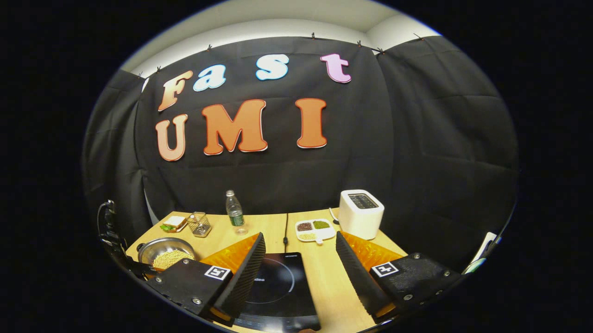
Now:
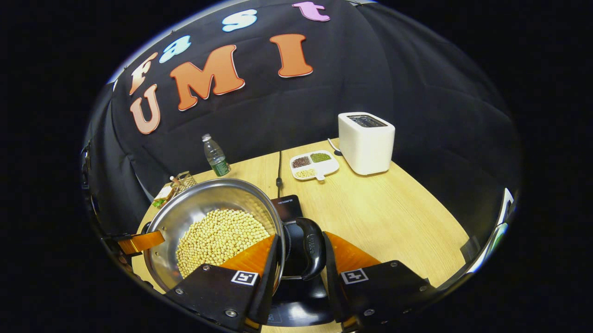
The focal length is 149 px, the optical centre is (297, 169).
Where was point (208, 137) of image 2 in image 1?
[232, 193]
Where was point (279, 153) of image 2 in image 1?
[286, 215]
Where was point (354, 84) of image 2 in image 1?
[360, 157]
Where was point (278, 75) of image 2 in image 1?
[297, 144]
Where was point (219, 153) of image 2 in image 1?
[238, 208]
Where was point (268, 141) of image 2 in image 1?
[278, 200]
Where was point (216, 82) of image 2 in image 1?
[243, 138]
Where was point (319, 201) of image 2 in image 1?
[316, 258]
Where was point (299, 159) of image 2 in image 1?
[303, 224]
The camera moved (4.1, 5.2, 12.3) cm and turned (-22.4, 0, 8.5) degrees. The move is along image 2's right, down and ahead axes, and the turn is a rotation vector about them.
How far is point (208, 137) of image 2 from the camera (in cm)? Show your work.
Match in image 1: (232, 193)
Lens distortion: too large to triangulate
Depth by eye ≈ 41.9 cm
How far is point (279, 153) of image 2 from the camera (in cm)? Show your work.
Match in image 1: (286, 215)
Lens distortion: too large to triangulate
Depth by eye ≈ 66.0 cm
